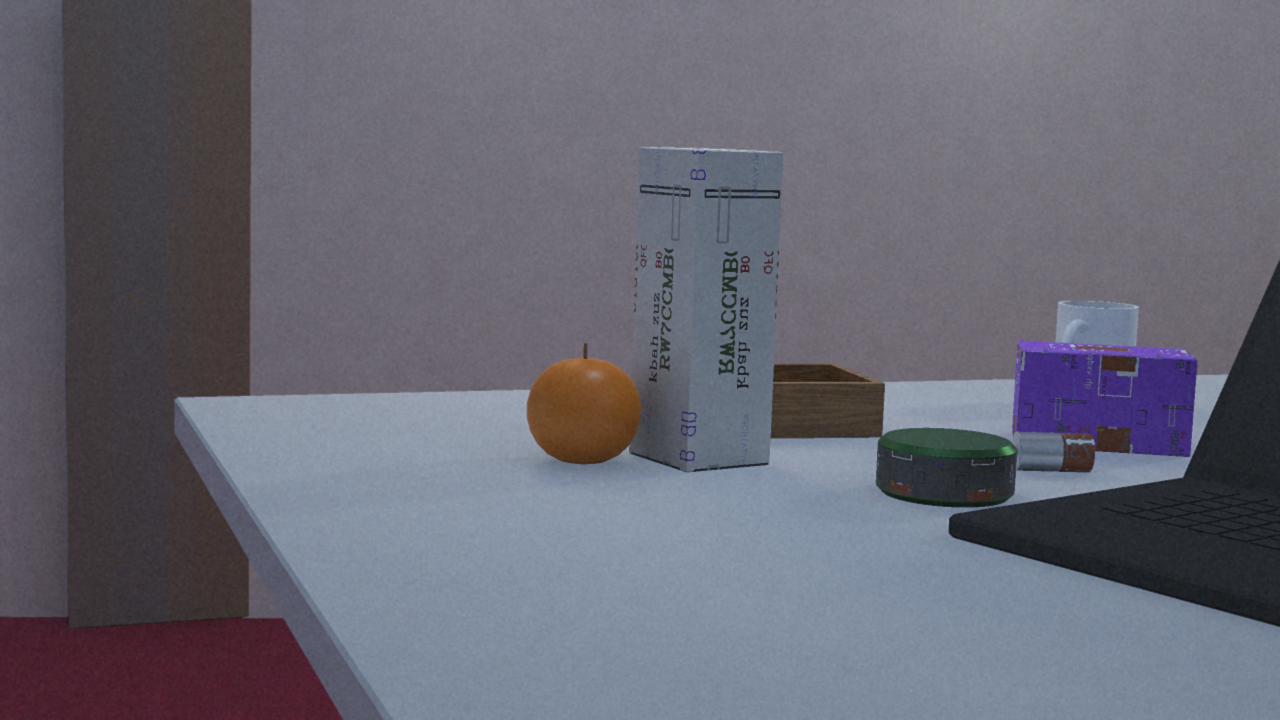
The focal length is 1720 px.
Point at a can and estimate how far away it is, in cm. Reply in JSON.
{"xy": [946, 467], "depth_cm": 102.6}
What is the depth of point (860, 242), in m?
3.684
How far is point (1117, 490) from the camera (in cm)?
103.9
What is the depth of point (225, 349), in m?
3.567
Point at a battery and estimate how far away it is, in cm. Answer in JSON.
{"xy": [1054, 452], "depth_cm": 114.3}
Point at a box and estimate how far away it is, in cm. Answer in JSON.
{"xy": [706, 306], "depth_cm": 110.1}
